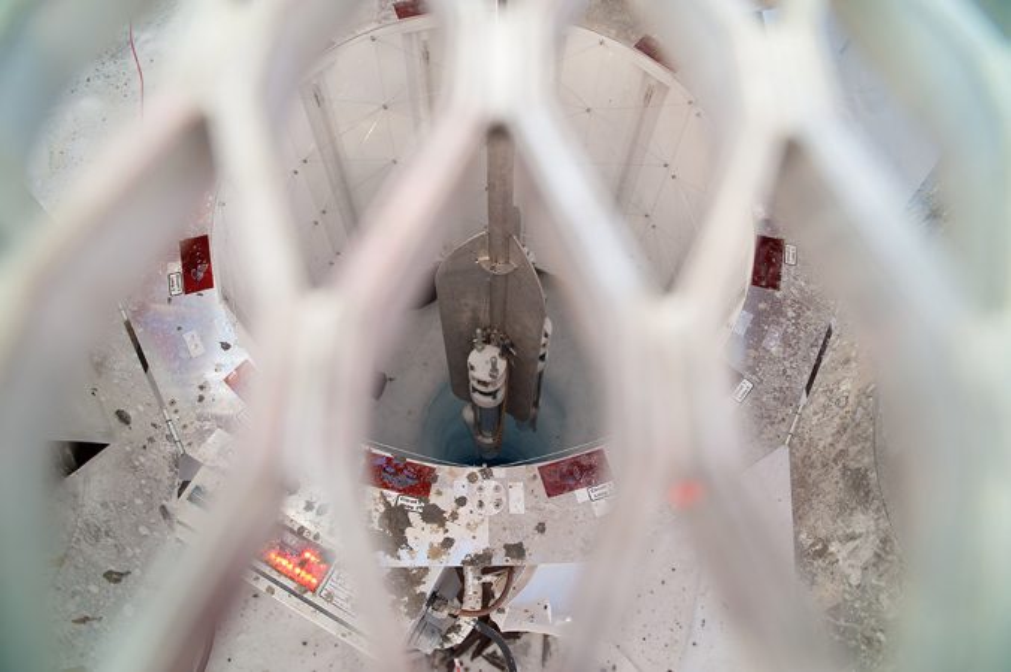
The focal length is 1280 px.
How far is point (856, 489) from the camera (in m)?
2.52
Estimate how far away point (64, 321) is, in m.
1.69
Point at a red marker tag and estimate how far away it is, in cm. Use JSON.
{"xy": [575, 472], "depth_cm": 275.1}
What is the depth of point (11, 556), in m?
1.60
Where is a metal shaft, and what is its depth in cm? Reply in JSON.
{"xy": [499, 221], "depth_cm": 255.9}
